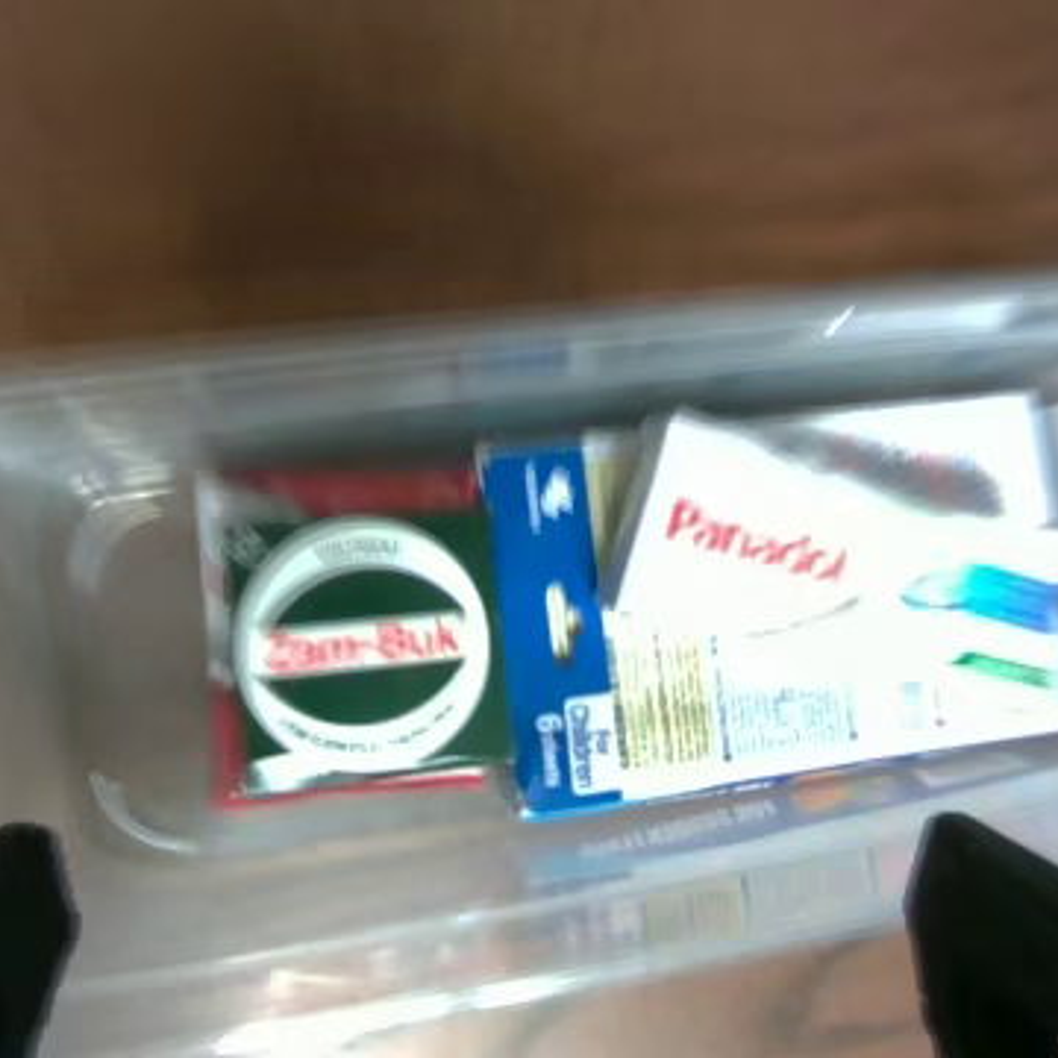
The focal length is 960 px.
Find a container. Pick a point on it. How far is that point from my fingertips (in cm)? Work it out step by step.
Where the fingertips would meet: at (456, 868), depth ≈ 9.5 cm
Container: at (318, 921), depth ≈ 27.6 cm
Forward = object depth - fingertip depth = 27.6 - 9.5 = 18.1 cm
Right of the fingertips ≈ -4.2 cm
Down from the fingertips ≈ 7.9 cm
Distance = √(forward² + right² + down²) = √(18.1² + (-4.2)² + 7.9²) = 20.2 cm
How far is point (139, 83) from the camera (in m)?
0.28
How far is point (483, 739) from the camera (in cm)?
22.1
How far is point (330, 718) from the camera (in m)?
0.21
